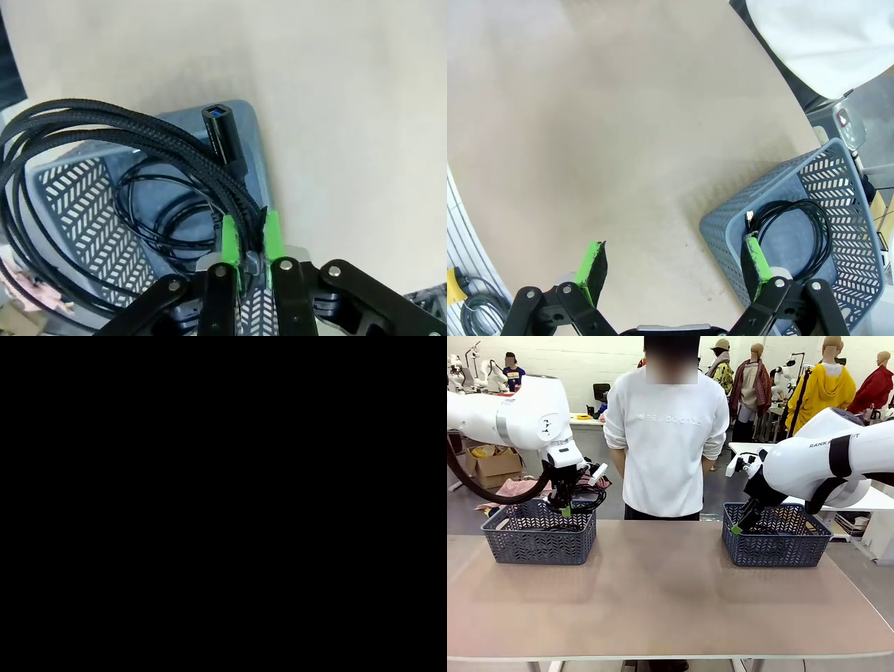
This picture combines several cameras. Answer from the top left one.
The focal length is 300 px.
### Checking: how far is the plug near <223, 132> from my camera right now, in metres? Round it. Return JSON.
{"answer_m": 0.13}

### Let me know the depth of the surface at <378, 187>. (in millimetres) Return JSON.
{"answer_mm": 339}

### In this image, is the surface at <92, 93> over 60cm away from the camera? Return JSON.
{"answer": false}

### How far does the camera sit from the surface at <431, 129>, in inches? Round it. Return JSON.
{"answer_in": 12}

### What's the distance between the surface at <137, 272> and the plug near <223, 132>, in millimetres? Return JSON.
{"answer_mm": 347}

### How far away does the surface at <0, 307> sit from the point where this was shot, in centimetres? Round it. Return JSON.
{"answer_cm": 219}

